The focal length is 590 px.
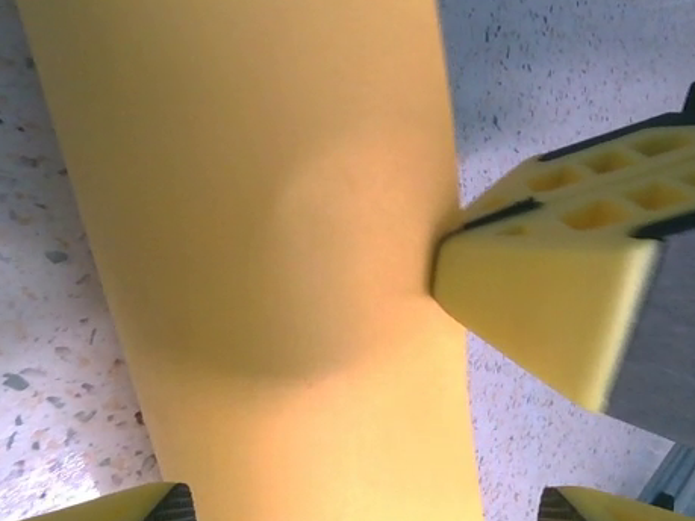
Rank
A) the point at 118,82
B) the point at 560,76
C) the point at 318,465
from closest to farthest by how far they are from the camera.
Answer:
1. the point at 118,82
2. the point at 318,465
3. the point at 560,76

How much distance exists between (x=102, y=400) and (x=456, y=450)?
0.273 feet

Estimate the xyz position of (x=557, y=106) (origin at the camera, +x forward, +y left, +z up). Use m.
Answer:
(0.274, -0.097, 0.070)

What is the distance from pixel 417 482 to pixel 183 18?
4.12 inches

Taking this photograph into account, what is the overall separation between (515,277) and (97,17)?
81 millimetres

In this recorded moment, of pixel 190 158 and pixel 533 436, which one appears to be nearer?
pixel 190 158

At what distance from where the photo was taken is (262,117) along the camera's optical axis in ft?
0.32

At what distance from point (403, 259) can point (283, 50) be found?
45 millimetres

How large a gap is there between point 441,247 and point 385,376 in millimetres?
29

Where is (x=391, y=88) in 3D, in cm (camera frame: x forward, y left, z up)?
(10.7, -0.8, 3.1)

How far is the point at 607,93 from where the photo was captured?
31.3cm

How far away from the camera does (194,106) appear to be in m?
0.09

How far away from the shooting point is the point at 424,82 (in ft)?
0.37

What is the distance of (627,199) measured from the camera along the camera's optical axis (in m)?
0.11

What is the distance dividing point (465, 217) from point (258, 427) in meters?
0.06

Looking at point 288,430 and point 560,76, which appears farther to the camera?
point 560,76

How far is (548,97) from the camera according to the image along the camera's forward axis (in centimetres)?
26.7

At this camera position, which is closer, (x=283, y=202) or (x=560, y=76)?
(x=283, y=202)

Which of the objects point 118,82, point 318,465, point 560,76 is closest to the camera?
point 118,82

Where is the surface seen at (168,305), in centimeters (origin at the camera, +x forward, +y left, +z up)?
(10.4, 3.1, -0.8)

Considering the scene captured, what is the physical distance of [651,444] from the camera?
438 mm

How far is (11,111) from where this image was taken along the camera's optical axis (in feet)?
0.38

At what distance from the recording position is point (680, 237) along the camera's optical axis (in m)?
0.09
